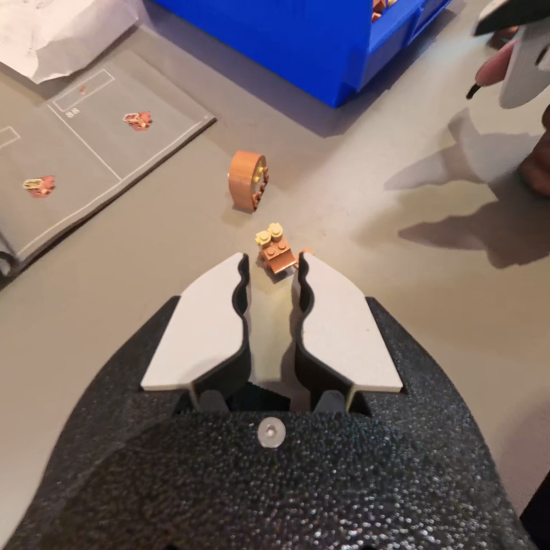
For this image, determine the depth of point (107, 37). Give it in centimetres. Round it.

Maybe 22 centimetres.

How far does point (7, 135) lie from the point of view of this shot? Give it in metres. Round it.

Somewhere near 0.20 metres.

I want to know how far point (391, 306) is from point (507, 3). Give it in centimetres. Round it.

Around 14 centimetres.

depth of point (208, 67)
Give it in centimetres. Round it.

I'd estimate 22 centimetres.

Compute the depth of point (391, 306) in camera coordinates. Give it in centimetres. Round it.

It's about 16 centimetres away.

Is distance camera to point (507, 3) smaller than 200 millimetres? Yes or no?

Yes.

